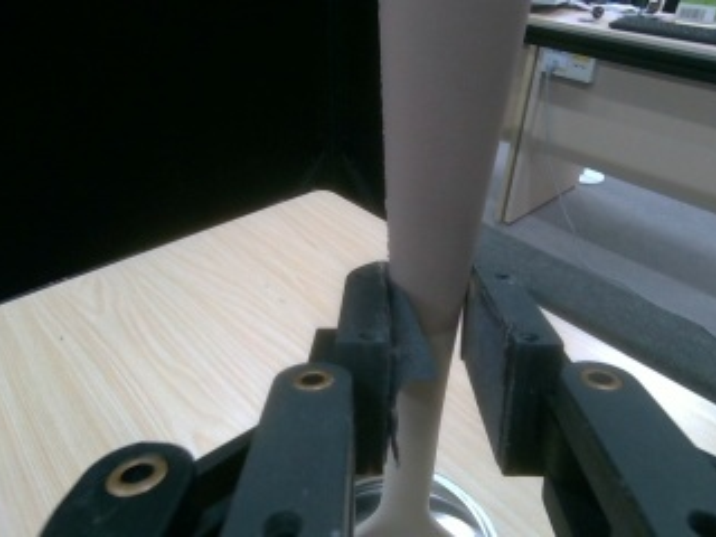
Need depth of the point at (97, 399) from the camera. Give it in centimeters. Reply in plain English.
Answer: The depth of the point at (97, 399) is 42.6 cm.
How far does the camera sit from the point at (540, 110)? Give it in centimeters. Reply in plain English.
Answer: Relative to the camera, the point at (540, 110) sits at a depth of 176.0 cm.
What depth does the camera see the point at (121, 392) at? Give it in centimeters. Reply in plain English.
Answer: The depth of the point at (121, 392) is 43.2 cm.
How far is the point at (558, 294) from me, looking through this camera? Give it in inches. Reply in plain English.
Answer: The camera sees the point at (558, 294) at a depth of 67.1 in.
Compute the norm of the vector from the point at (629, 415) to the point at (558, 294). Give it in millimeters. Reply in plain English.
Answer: Between the point at (629, 415) and the point at (558, 294), the distance is 1782 mm.
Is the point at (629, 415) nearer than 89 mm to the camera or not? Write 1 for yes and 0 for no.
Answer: 1
